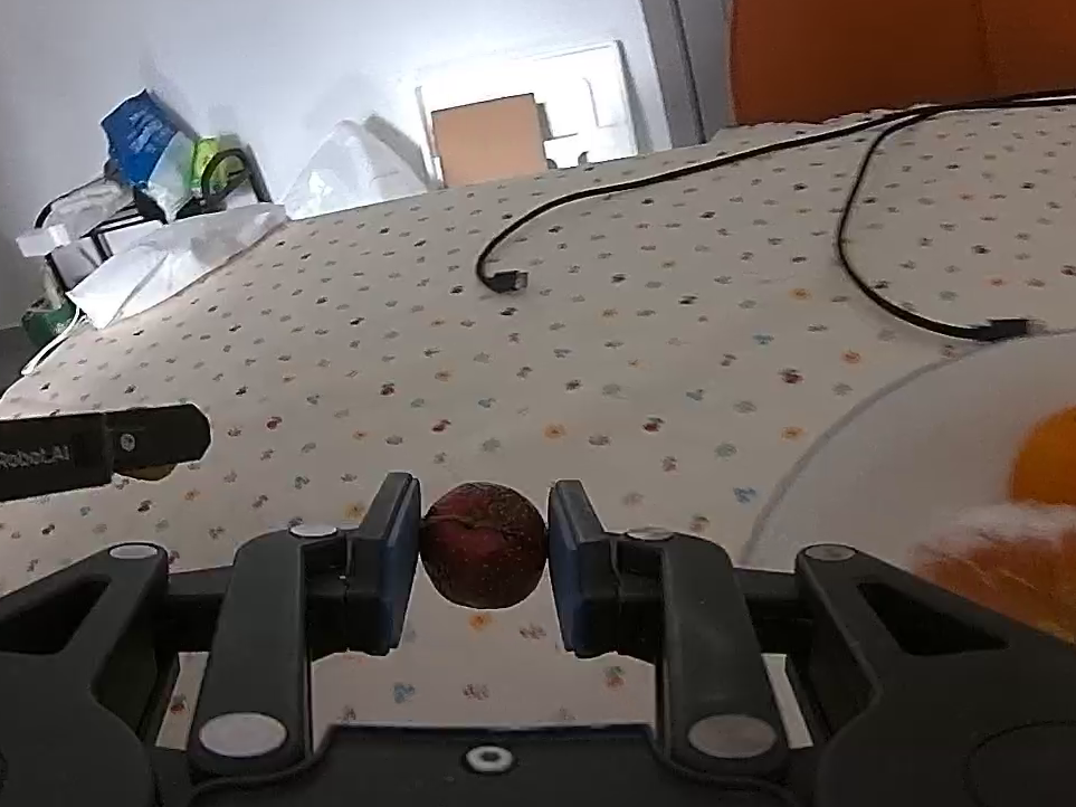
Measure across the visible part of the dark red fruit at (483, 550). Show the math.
Actual span ≈ 2.0 cm
Endpoints: (483, 483), (483, 609)
Span in pixels = 609 - 483 = 126 px
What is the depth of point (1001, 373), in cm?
22.0
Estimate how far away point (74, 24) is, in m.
1.926
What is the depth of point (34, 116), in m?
2.099
